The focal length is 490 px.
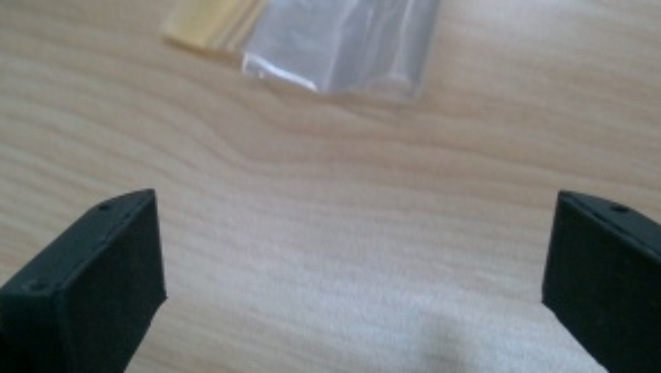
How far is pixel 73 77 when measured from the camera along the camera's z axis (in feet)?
0.552

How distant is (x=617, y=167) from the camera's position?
157 millimetres

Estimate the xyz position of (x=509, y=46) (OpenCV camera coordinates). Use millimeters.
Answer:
(65, -51, 180)

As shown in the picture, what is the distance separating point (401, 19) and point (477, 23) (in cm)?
3.0

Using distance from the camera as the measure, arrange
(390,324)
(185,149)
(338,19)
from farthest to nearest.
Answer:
1. (338,19)
2. (185,149)
3. (390,324)

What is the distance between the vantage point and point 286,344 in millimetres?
128

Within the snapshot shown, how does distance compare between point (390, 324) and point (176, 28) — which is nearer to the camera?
point (390, 324)

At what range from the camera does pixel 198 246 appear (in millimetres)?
140

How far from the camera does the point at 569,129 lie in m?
0.163

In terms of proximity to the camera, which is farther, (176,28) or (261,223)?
(176,28)

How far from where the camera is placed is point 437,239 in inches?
5.65

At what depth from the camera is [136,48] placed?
17.6cm

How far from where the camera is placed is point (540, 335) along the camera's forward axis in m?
0.132

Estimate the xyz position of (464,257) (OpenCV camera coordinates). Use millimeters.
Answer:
(38, 20, 141)

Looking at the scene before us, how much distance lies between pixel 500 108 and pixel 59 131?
14.7cm

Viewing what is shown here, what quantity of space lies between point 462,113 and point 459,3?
53 mm

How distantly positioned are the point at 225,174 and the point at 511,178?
8.9 cm

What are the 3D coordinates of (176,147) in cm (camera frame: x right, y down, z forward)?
(-5.0, -1.3, 15.5)

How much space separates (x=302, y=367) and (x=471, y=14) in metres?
0.141

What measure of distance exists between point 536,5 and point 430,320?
0.131m

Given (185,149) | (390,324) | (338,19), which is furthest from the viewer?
(338,19)

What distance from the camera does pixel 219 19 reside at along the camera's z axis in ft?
0.596

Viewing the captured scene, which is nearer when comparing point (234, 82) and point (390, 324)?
point (390, 324)
